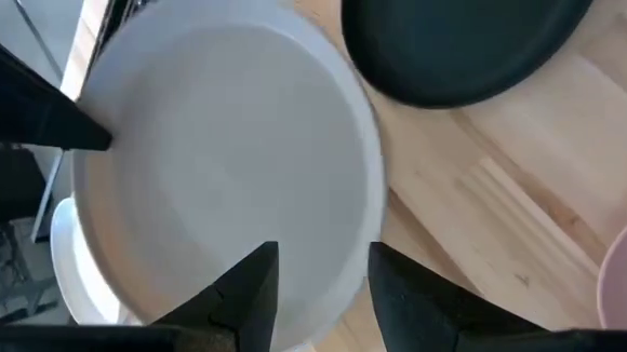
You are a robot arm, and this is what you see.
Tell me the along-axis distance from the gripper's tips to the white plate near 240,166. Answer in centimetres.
9.6
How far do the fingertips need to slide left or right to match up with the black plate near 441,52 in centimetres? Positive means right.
11.9
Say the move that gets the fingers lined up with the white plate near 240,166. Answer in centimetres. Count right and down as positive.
[-4.2, -0.4]
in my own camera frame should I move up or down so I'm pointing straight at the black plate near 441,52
up
